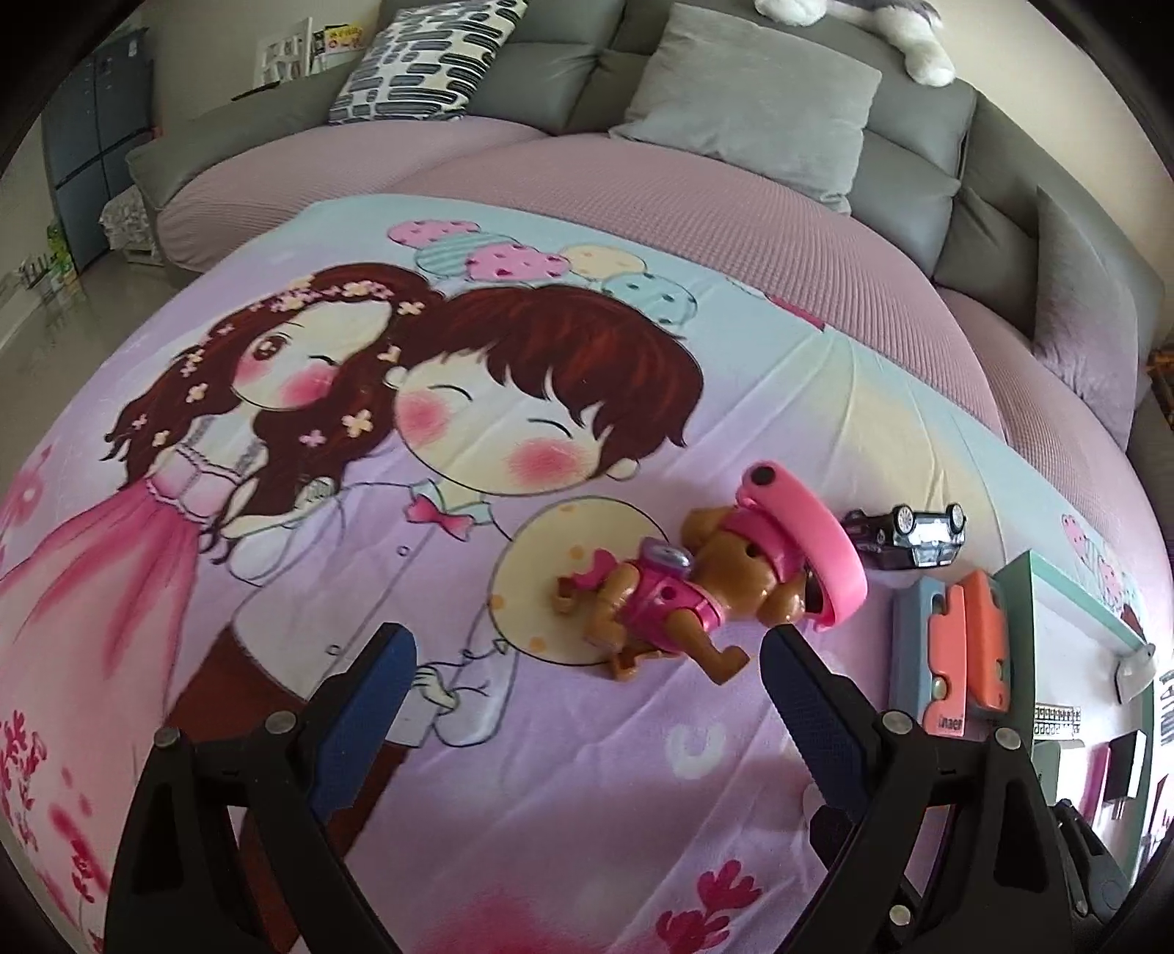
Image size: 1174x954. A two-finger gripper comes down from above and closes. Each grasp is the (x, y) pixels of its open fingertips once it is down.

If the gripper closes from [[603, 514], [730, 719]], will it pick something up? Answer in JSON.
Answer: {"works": true}

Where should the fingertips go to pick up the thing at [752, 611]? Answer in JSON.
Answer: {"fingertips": [[649, 502], [757, 695]]}

